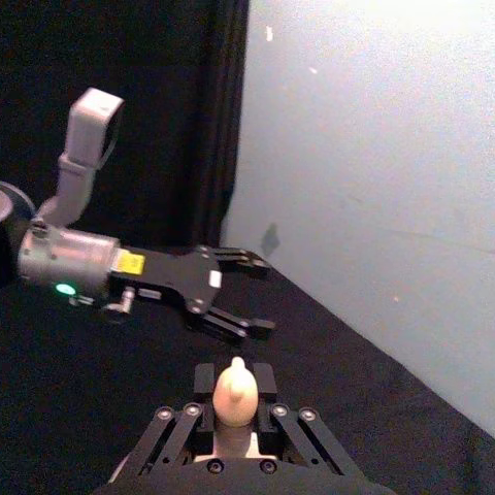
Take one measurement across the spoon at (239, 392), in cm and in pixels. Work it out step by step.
Real size ~ 1.5 cm
Opposite edges: (213, 392), (258, 392)
Size in the image = 258 - 213 = 45 px
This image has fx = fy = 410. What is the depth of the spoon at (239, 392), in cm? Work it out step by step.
Depth = focal length * real size / size in the image = 410 * 1.5 / 45 = 13.7 cm
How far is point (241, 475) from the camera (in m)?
0.093
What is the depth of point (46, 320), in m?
0.537
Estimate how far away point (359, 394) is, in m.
0.453
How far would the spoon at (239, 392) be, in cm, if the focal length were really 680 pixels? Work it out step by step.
Depth = focal length * real size / size in the image = 680 * 1.5 / 45 = 22.7 cm
